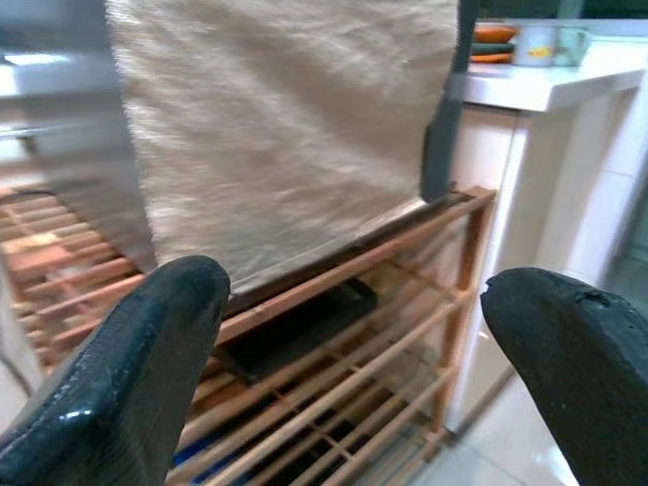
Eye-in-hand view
<question>depth of the spot at 591,239</question>
<answer>roughly 107.8 centimeters</answer>
<question>is the cloth at 282,115 behind the spot at 477,410 depth-wise
(Y/N)</question>
<answer>N</answer>
<question>Is the spot at 401,392 located more distant from the camera compared to the spot at 633,217? (Y/N)</question>
<answer>N</answer>
<question>Let me know the depth of the spot at 416,445.</question>
<answer>roughly 92.2 centimeters</answer>
<question>quick q: the spot at 23,176 under 100 centimeters from the cam? (Y/N)</question>
<answer>Y</answer>
<question>Tell me the distance from the viewpoint to the spot at 448,117.</question>
<answer>roughly 53.6 centimeters</answer>
